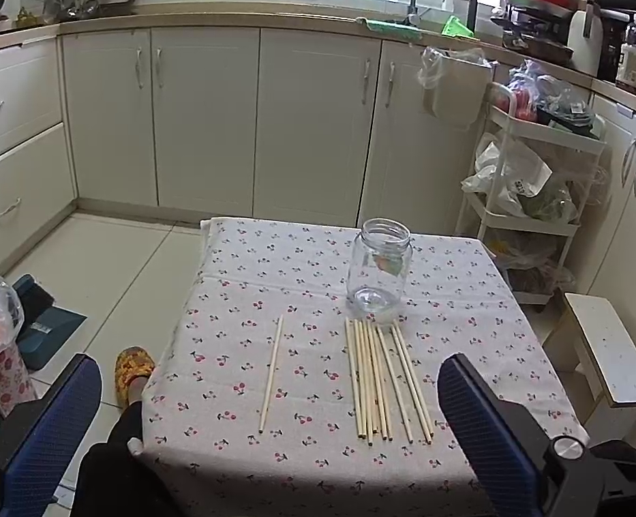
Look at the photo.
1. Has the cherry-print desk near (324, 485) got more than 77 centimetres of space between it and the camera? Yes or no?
No
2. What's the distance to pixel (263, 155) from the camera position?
That's 138 centimetres.
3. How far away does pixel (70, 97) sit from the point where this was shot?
Looks like 128 centimetres.
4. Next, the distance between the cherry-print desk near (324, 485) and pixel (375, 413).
That's roughly 11 centimetres.
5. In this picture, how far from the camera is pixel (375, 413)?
About 45 centimetres from the camera.
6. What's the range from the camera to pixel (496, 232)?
Looks like 127 centimetres.
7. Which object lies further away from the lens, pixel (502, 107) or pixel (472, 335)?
I think pixel (502, 107).
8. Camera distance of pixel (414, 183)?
Pixel (414, 183) sits about 138 centimetres away.
